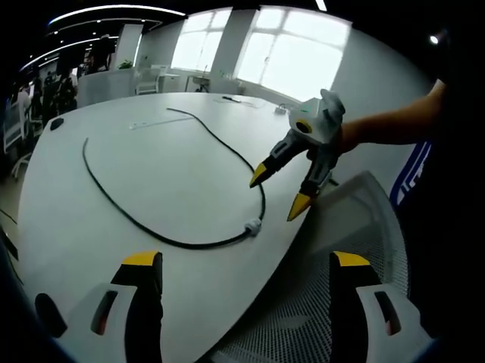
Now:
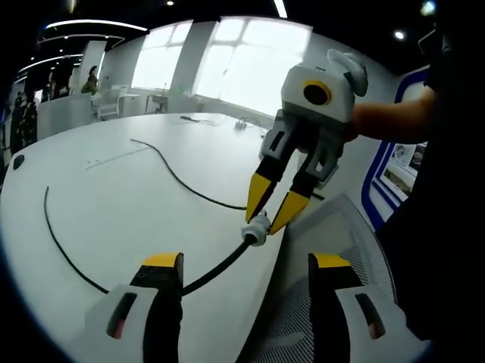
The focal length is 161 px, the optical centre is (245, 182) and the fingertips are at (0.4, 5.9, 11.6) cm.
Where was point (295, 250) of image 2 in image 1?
[322, 219]
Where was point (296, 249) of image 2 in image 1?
[324, 218]
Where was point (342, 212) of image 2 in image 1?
[367, 188]
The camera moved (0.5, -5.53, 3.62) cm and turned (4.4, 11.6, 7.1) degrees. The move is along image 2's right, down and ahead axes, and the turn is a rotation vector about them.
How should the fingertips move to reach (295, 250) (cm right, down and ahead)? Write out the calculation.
Same point in image 1: (322, 219)
Lens distortion: too large to triangulate
Depth ~ 32.2 cm
Right of the camera ~ 11.0 cm
Down from the camera ~ 15.1 cm
From the fingertips = (right, down, depth) - fingertips = (11.0, 15.1, 32.2) - (0.4, 5.9, 11.6) = (10.6, 9.2, 20.6) cm
Between the fingers? no
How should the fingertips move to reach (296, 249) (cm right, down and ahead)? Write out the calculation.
Same point in image 1: (324, 218)
Lens distortion: too large to triangulate
Depth ~ 32.4 cm
Right of the camera ~ 11.4 cm
Down from the camera ~ 14.9 cm
From the fingertips = (right, down, depth) - fingertips = (11.4, 14.9, 32.4) - (0.4, 5.9, 11.6) = (11.0, 9.0, 20.8) cm
Between the fingers? no
